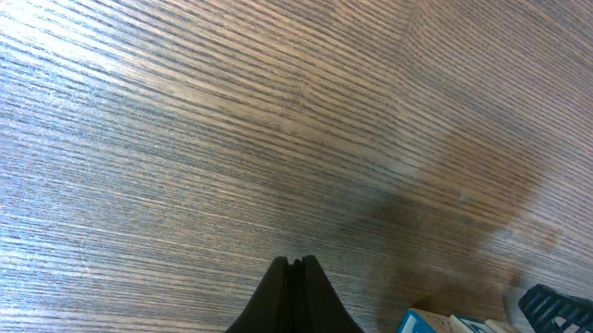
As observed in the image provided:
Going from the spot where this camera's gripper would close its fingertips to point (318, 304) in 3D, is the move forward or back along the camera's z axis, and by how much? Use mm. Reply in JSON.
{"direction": "back", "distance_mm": 32}

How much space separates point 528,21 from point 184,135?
0.575ft

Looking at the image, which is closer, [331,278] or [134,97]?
[134,97]

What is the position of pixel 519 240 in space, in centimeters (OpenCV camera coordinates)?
(13.3, 4.4, 17.8)

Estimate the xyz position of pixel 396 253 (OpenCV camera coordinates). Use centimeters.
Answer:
(5.0, 4.4, 15.3)

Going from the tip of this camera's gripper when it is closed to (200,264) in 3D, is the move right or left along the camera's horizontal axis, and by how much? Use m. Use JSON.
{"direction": "left", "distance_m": 0.039}

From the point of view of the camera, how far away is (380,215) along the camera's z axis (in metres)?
0.15

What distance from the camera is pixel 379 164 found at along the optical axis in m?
0.14

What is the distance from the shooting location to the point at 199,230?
0.12m

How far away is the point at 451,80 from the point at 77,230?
17.2 centimetres

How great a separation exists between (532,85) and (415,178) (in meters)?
0.08

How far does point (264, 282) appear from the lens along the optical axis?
7.5cm

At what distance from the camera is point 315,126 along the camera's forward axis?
128 millimetres

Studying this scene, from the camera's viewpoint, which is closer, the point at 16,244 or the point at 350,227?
the point at 16,244

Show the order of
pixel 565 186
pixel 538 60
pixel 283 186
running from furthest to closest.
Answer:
pixel 565 186 > pixel 538 60 > pixel 283 186

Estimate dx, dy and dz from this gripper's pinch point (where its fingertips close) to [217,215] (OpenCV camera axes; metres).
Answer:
(-0.032, -0.014, 0.028)

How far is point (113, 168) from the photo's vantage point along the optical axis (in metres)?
0.11

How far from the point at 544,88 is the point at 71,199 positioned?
9.02 inches

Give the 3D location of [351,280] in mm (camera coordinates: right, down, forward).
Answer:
(27, 56, 148)

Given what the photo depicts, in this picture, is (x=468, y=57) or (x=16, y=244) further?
(x=468, y=57)

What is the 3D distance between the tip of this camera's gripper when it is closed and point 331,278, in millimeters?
56

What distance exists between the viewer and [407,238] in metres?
0.15

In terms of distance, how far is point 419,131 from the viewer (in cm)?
14.4

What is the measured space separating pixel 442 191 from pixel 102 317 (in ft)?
0.54

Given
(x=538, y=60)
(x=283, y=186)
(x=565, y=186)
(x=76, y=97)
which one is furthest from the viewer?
(x=565, y=186)

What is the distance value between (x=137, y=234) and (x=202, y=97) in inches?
2.31

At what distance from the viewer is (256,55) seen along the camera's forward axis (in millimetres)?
116
